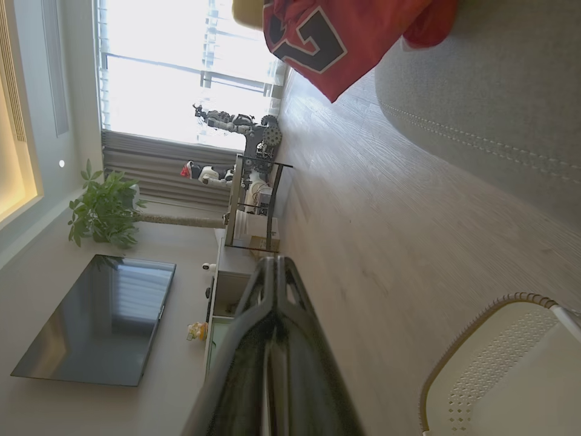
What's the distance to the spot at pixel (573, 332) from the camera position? 28.4 centimetres
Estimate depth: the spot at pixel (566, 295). 43.6 centimetres
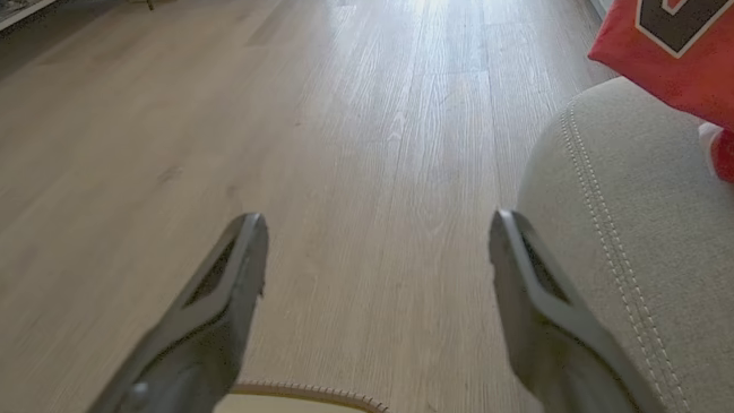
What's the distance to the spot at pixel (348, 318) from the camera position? 74.2 centimetres
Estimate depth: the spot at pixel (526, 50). 129.8 centimetres
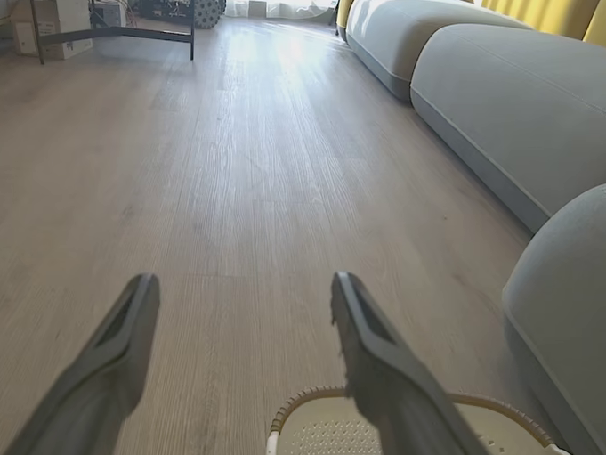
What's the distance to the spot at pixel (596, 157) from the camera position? 86.9 centimetres
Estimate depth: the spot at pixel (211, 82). 184.7 centimetres
